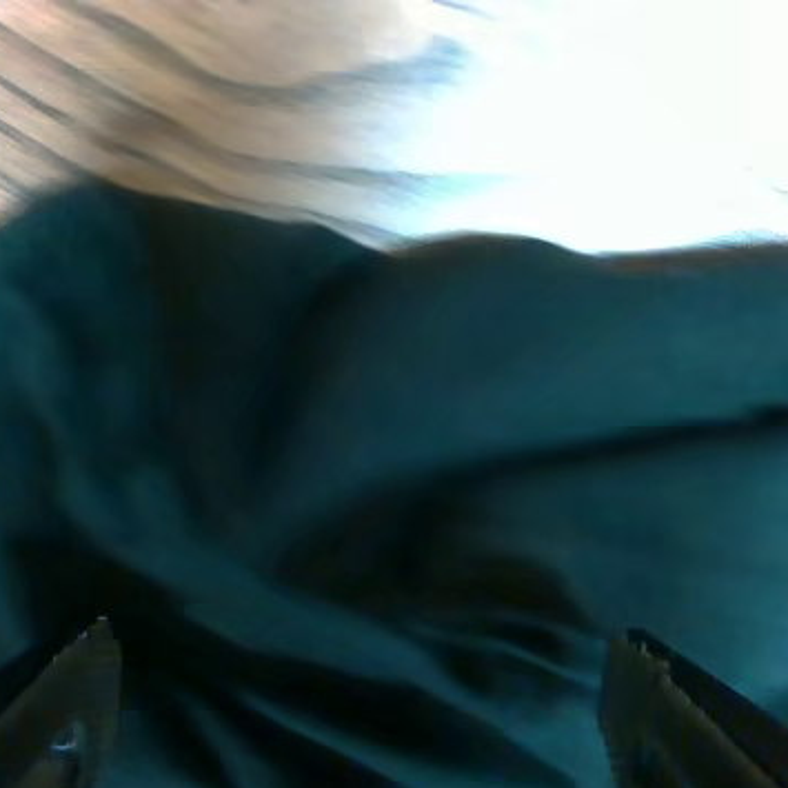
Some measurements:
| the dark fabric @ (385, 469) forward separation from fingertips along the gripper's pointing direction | 3 cm |
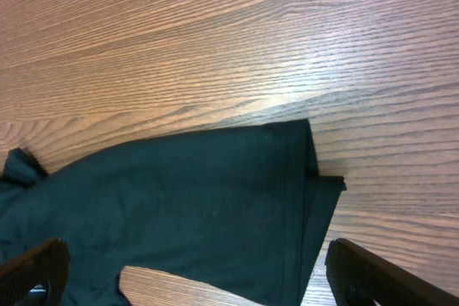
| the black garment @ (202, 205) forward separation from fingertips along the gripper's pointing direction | 21 cm |
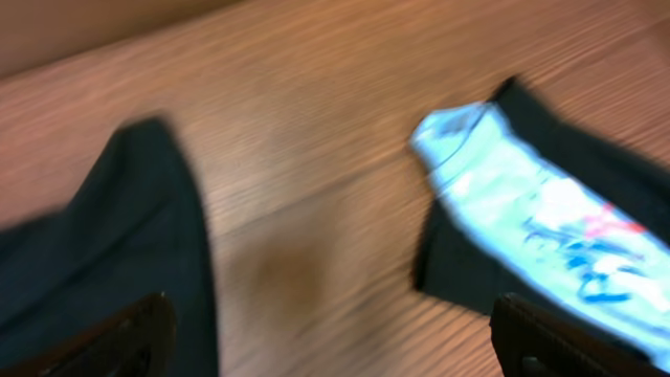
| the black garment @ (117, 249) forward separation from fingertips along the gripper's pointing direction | 13 cm |
